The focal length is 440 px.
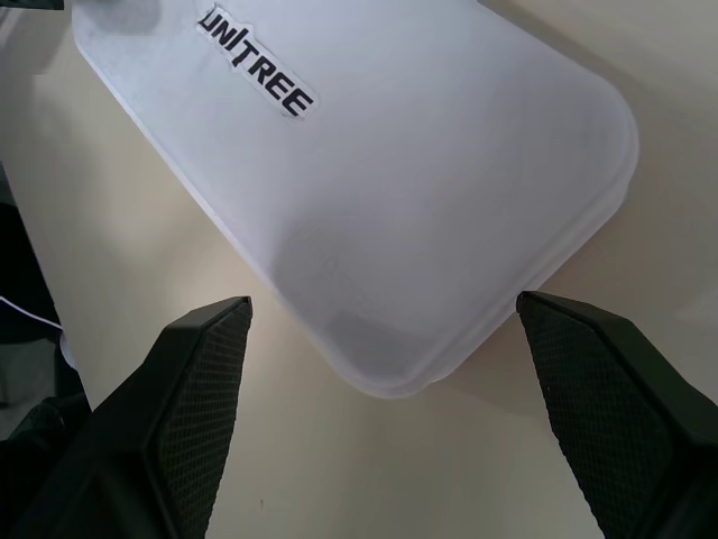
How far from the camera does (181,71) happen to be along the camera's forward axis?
149mm

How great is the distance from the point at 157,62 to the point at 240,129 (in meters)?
0.052

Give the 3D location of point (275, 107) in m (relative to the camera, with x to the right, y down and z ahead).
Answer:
(-0.023, -0.048, 0.130)

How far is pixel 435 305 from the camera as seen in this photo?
0.100m

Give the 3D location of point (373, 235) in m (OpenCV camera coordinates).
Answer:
(0.005, -0.008, 0.109)

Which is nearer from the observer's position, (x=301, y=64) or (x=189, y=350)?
(x=189, y=350)

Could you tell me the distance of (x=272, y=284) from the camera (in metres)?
0.117

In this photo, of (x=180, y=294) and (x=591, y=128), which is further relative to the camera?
(x=180, y=294)

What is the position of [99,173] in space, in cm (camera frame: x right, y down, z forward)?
(-13.3, -5.0, 22.9)

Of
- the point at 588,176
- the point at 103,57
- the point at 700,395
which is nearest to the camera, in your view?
the point at 700,395

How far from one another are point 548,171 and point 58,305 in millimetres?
233

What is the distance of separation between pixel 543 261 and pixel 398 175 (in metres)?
0.039

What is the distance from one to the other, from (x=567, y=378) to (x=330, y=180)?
7.3cm

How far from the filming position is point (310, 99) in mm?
126

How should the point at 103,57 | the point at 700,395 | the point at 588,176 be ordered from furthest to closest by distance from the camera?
1. the point at 103,57
2. the point at 588,176
3. the point at 700,395

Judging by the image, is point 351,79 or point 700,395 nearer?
point 700,395

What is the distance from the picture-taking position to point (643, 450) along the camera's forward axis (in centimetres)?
6.1

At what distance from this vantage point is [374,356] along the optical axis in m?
0.103

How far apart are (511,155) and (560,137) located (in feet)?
0.037

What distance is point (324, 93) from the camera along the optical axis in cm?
12.4

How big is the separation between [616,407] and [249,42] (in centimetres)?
13.9

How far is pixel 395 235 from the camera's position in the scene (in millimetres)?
106

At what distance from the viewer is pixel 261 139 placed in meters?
0.129
